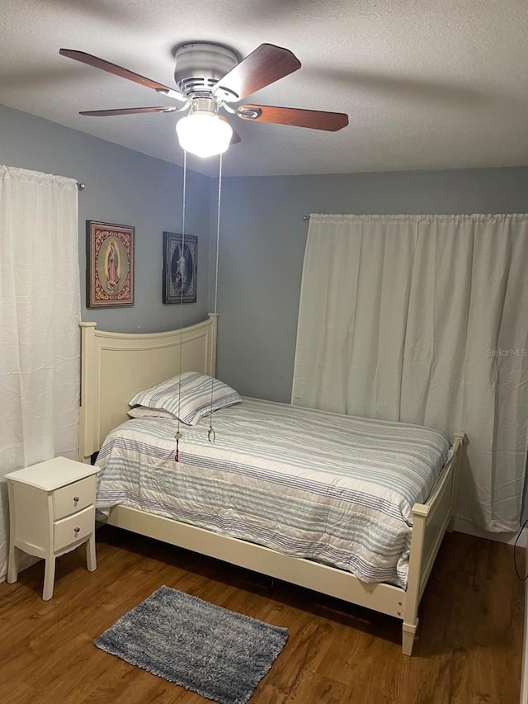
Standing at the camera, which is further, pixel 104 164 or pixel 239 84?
pixel 104 164

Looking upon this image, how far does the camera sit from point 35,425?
295cm

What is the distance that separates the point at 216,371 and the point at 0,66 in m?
2.83

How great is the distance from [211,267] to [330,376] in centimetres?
136

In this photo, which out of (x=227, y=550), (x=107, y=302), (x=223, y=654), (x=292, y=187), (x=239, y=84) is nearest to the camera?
(x=239, y=84)

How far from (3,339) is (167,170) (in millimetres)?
1758

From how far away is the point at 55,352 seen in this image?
3.02 metres

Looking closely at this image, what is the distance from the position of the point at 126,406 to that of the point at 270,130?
1960 millimetres

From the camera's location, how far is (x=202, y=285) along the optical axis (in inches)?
173

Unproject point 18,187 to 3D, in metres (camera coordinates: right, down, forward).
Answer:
(-1.24, -0.83, 2.69)

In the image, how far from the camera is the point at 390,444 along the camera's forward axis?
3.22 meters

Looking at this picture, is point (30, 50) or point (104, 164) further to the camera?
point (104, 164)

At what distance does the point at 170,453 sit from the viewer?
303cm

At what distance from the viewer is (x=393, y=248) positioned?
3693mm

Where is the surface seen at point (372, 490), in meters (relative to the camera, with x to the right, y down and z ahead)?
(0.52, 0.66, 2.56)

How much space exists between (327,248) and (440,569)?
88.8 inches

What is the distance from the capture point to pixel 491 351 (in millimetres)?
3451

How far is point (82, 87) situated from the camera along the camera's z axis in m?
2.29

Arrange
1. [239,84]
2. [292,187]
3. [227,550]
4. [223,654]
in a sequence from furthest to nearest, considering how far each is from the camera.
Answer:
[292,187], [227,550], [223,654], [239,84]

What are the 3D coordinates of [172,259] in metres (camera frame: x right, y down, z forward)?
(-0.67, -0.68, 3.95)

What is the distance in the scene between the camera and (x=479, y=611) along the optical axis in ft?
9.29

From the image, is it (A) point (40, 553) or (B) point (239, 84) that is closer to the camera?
(B) point (239, 84)

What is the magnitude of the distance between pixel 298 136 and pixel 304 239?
1187mm
